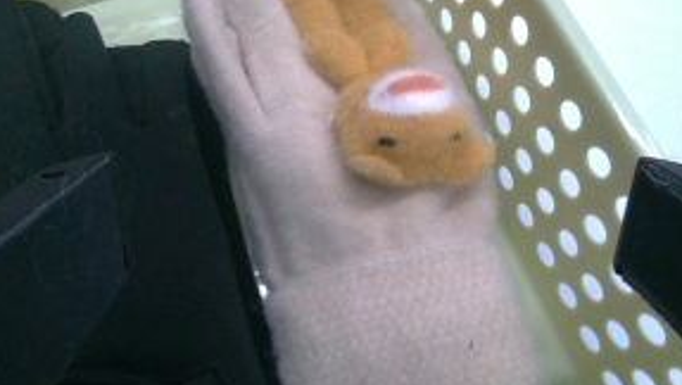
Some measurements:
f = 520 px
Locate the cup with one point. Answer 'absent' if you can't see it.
absent
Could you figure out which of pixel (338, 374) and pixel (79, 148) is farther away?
pixel (79, 148)
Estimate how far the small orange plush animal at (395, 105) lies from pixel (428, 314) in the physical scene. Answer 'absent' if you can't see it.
about 5.9 cm
